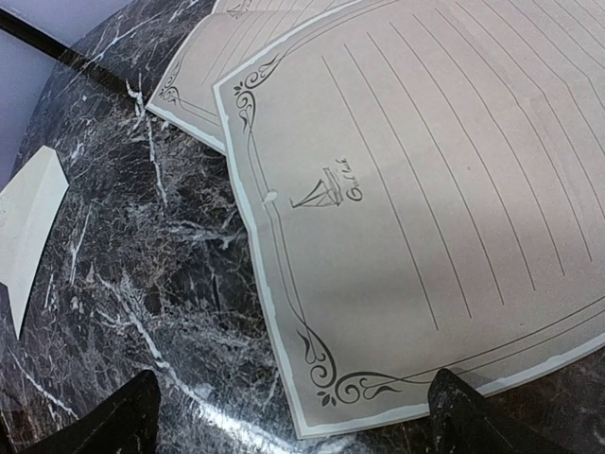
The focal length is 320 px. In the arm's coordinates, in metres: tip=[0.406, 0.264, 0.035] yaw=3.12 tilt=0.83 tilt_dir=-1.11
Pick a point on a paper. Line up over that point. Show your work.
Paper: pixel (414, 142)
Where the gripper would land: (324, 378)
Gap right in the image ≈ 0.042 m
Gap up in the image ≈ 0.089 m
Image right, in the arm's axes = (cos(yaw), sin(yaw)) = (cos(3.12), sin(3.12)) = (-1.000, 0.022)
Image up, in the arm's axes = (-sin(yaw), cos(yaw)) = (-0.022, -1.000)
Move = gap right * image right + gap up * image up = 0.042 * (-1.000, 0.022) + 0.089 * (-0.022, -1.000) = (-0.044, -0.088) m
New position = tip + move = (0.406, 0.264) + (-0.044, -0.088) = (0.362, 0.176) m
Distance to move = sqrt((-0.044)^2 + (-0.088)^2) = 0.098 m
Lined up already (within 0.02 m)? 0.098 >= 0.02, so no
